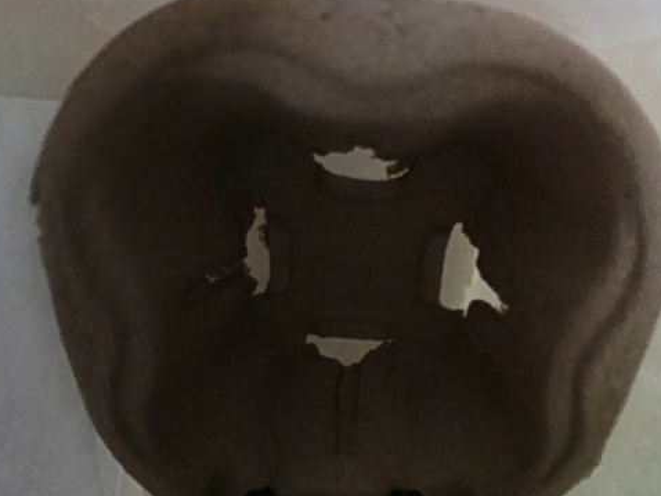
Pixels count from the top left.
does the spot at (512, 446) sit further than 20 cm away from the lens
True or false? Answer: False.
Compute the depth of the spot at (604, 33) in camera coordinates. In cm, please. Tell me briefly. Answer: Measured from the camera, the spot at (604, 33) is 13.2 cm away.
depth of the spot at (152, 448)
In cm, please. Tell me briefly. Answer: Seen from the camera, the spot at (152, 448) lies at a depth of 8.8 cm.
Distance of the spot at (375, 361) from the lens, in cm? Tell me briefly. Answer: The camera is separated from the spot at (375, 361) by 11.7 cm.
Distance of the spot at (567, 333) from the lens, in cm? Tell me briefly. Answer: Seen from the camera, the spot at (567, 333) lies at a depth of 9.0 cm.
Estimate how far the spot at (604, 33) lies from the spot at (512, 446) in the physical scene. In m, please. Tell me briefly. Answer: As the crow flies, the spot at (512, 446) to the spot at (604, 33) is 0.136 m.
